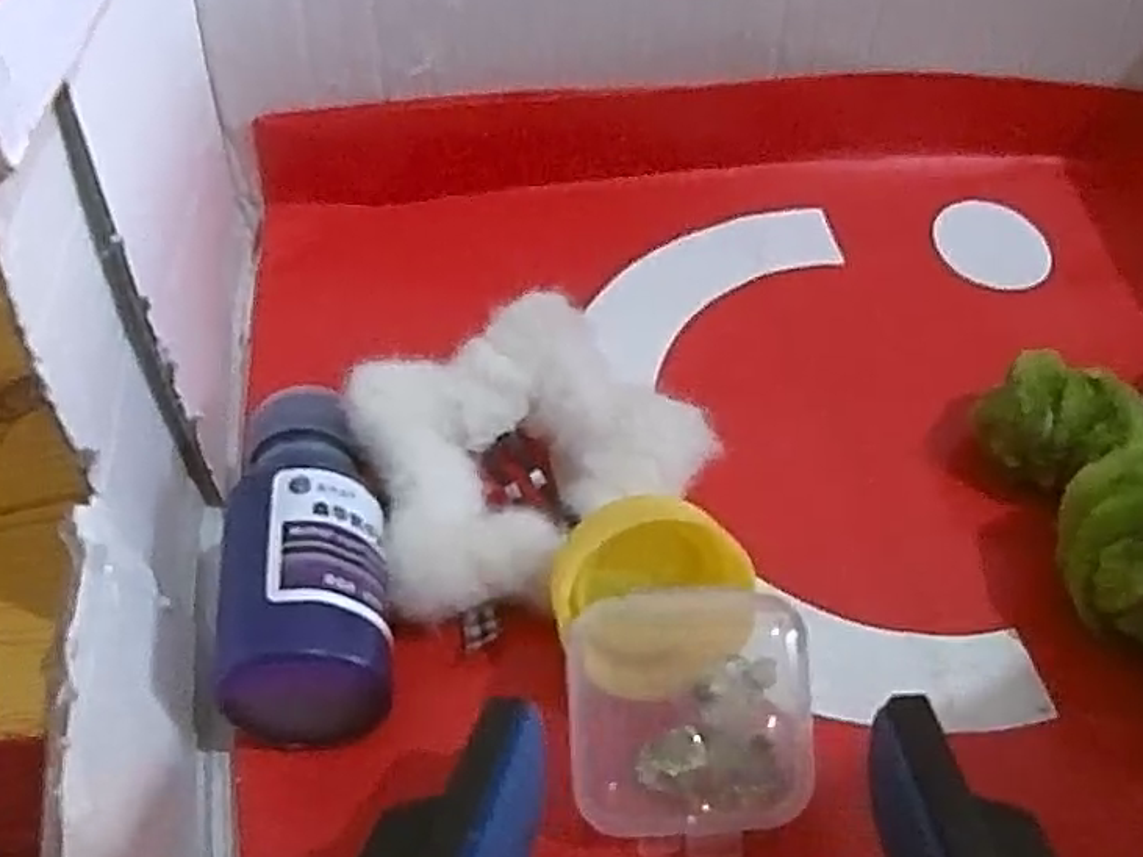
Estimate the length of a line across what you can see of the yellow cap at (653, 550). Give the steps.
Physical size ≈ 2.7 cm
Endpoints: (551, 572), (730, 534)
Apparent size = √((730 − 551)² + (572 − 534)²) = 183 px
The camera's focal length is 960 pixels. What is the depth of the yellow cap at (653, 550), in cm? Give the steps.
Depth = focal length × physical size ÷ apparent size = 960 × 2.7 ÷ 183 = 14.2 cm
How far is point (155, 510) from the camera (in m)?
0.14
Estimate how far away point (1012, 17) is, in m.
0.22
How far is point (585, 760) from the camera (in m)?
0.12
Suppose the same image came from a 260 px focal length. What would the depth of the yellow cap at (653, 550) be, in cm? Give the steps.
Depth = focal length × physical size ÷ apparent size = 260 × 2.7 ÷ 183 = 3.8 cm
